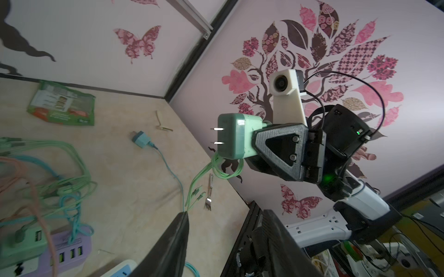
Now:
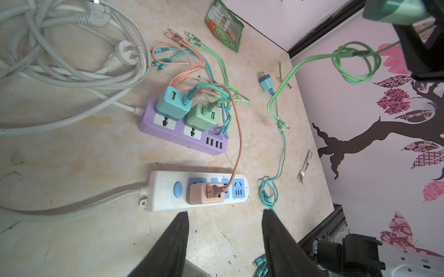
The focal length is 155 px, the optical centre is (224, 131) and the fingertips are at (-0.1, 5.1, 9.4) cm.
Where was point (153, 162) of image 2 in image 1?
out of view
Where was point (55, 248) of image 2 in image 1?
out of view
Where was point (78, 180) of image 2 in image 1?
out of view
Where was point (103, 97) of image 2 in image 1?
out of view
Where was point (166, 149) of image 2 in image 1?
out of view
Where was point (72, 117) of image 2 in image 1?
out of view
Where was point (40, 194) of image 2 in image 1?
out of view
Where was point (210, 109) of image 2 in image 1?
[19, 237]
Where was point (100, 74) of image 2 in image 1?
out of view
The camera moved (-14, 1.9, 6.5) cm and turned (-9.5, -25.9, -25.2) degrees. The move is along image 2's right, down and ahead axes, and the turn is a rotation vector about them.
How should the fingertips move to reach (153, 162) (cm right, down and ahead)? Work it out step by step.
In image 1: out of view, so can't triangulate
Depth ≈ 24.8 cm
Right of the camera ≈ -11.3 cm
Down from the camera ≈ 4.7 cm
Offset = (right, down, depth) − fingertips = (-11.3, 4.7, 24.8) − (-0.1, 5.1, 9.4) = (-11.2, -0.4, 15.4) cm
Is that point where the fingertips would close? no
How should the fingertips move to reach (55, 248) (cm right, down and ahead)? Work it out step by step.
In image 1: out of view, so can't triangulate
Depth ≈ 16.4 cm
Right of the camera ≈ -17.9 cm
Down from the camera ≈ 11.5 cm
Offset = (right, down, depth) − fingertips = (-17.9, 11.5, 16.4) − (-0.1, 5.1, 9.4) = (-17.8, 6.4, 7.0) cm
Is that point where the fingertips would close? no
